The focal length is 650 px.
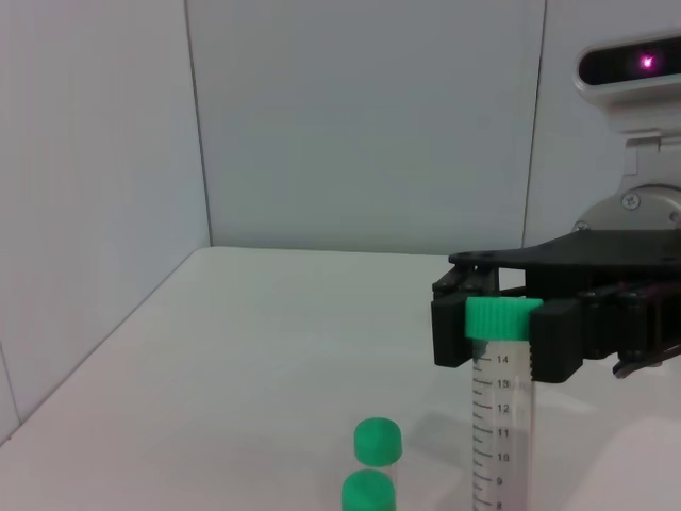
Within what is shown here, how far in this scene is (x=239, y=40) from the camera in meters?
0.715

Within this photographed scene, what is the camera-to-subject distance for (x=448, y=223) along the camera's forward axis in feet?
2.482

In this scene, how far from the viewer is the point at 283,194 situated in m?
0.775

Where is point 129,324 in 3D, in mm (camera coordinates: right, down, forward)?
(-193, 63, 617)

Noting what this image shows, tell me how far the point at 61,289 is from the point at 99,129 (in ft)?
0.463

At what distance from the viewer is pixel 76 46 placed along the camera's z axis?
518mm

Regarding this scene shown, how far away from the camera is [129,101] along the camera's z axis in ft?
1.982

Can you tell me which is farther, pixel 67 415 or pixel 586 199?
pixel 586 199

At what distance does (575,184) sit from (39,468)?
582mm

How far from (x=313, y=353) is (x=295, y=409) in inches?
3.14

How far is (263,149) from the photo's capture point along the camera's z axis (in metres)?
0.757

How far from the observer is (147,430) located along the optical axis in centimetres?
47.0

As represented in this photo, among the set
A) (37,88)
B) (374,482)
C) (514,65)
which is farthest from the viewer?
(514,65)

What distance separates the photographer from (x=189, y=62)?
729 millimetres

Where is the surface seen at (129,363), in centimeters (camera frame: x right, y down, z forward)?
(-17.3, 8.9, 55.3)

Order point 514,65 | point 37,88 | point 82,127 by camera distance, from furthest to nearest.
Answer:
point 514,65 → point 82,127 → point 37,88

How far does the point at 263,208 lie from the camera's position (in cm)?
78.6

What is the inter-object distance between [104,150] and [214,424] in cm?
25.9

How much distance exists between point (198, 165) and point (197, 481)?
43.4cm

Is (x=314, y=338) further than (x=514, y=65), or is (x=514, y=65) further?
(x=514, y=65)

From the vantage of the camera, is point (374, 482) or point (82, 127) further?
point (82, 127)

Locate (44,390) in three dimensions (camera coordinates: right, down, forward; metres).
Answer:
(-0.224, 0.102, 0.508)

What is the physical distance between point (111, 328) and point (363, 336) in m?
0.232
